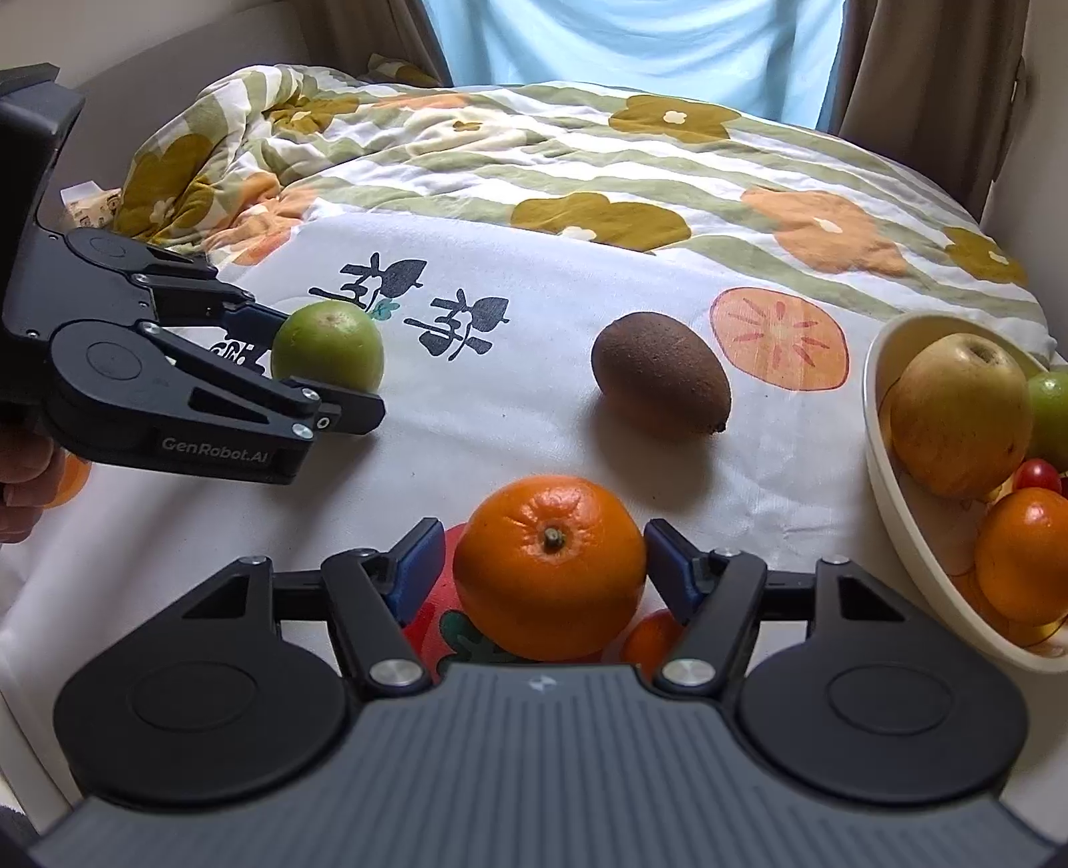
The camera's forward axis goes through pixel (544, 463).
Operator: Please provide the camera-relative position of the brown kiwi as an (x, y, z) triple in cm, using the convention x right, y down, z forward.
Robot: (4.6, -1.4, 18.8)
